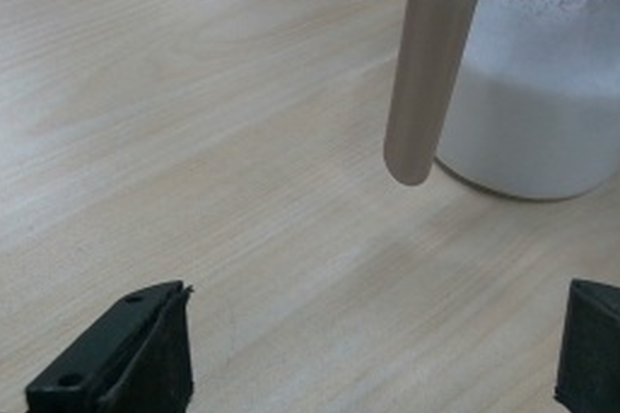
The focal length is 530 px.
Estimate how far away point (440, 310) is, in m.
0.161
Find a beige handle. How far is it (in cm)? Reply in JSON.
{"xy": [433, 20], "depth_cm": 12.4}
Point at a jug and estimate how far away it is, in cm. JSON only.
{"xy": [536, 64], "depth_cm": 15.1}
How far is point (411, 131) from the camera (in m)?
0.148
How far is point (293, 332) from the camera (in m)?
0.156
